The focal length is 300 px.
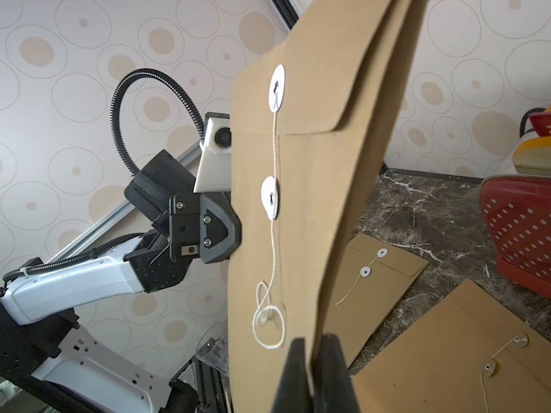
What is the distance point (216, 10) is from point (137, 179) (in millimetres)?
614

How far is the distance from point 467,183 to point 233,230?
634 mm

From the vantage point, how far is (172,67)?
0.787 meters

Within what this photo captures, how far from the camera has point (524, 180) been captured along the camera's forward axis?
32.1 cm

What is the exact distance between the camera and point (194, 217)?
326 mm

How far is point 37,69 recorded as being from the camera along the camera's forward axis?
0.708 m

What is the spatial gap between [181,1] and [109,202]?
503 millimetres

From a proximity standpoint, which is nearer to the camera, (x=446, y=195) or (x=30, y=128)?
(x=446, y=195)

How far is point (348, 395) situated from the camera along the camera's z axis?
2.61 inches

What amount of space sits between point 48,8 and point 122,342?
0.752 metres

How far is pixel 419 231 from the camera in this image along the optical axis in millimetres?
659

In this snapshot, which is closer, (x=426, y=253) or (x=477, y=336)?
(x=477, y=336)

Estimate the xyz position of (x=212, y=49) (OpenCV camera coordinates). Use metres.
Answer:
(-0.165, -0.393, 0.807)

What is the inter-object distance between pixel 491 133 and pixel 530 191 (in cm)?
33.0

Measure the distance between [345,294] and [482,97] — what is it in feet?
1.573

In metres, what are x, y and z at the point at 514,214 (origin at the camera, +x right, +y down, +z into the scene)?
(0.303, 0.010, 0.345)

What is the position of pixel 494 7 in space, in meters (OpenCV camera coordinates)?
(0.344, -0.292, 0.410)

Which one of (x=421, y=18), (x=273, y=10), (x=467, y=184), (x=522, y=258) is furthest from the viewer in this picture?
(x=273, y=10)

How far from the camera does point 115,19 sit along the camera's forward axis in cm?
73.1

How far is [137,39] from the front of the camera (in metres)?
0.752

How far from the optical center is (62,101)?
73.2cm

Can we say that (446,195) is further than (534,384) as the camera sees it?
Yes

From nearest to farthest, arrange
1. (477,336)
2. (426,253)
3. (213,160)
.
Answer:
(213,160), (477,336), (426,253)
